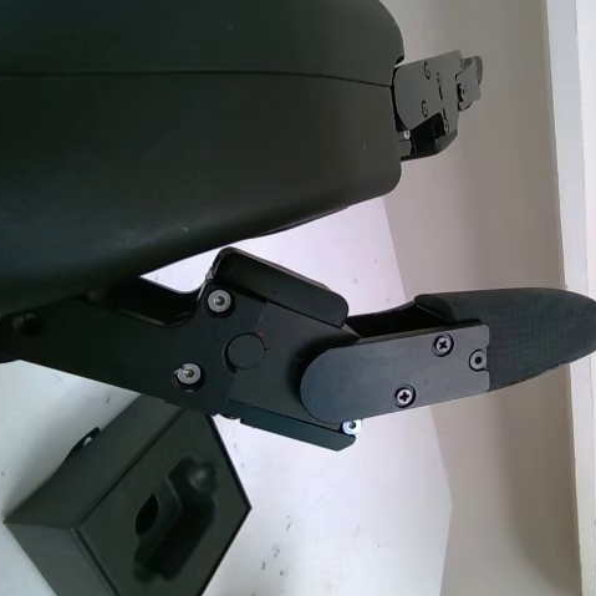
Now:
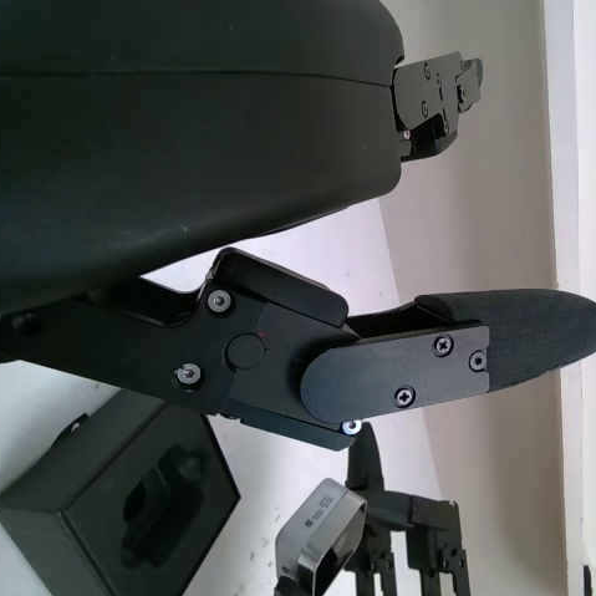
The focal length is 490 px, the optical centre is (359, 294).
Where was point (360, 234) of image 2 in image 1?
[366, 240]
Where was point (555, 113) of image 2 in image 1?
[559, 115]
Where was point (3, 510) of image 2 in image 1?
[18, 526]
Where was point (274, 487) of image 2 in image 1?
[285, 495]
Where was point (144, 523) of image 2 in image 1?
[157, 536]
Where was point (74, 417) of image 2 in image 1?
[86, 431]
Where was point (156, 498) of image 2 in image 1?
[168, 511]
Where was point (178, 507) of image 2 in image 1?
[190, 519]
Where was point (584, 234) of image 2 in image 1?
[591, 235]
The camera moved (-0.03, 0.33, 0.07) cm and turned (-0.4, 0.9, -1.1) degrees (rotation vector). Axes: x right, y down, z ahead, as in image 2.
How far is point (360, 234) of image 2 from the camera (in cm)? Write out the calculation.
In image 1: (366, 240)
Lens distortion: small
With the camera's turn undone = (366, 240) rotated by (0.4, -0.9, 1.1) degrees = (359, 237)
Disparity in y = 237 − 234 = 3 px, too small to triangulate
Depth by eye ≈ 60.8 cm
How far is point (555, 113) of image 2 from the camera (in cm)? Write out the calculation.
In image 1: (559, 115)
Lens distortion: small
With the camera's turn undone = (559, 115) rotated by (0.4, -0.9, 1.1) degrees = (554, 116)
Disparity in y = 116 − 113 = 3 px, too small to triangulate
Depth by eye ≈ 55.3 cm
